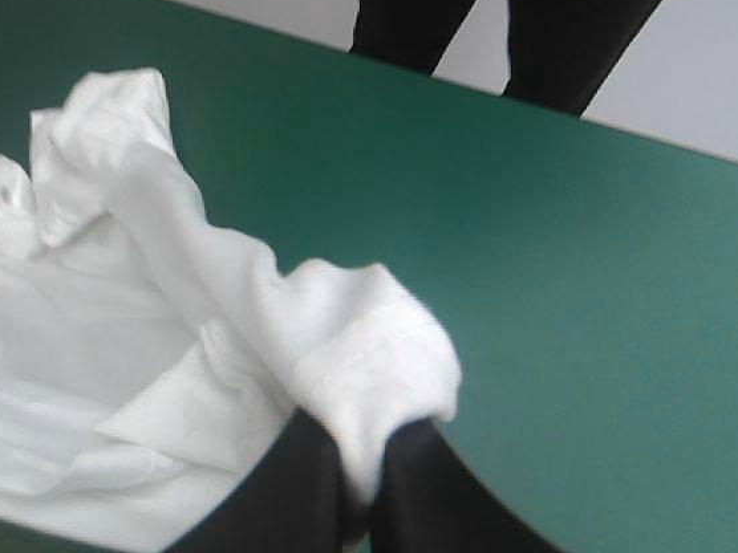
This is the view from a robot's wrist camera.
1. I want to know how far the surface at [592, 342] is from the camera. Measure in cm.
48.9 centimetres.
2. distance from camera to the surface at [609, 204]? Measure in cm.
About 52.9 centimetres from the camera.
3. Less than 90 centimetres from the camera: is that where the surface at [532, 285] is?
yep
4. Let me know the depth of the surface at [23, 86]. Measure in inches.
Close to 23.3 inches.
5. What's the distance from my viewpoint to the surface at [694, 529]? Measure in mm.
It's 440 millimetres away.
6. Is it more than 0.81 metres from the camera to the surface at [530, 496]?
nope
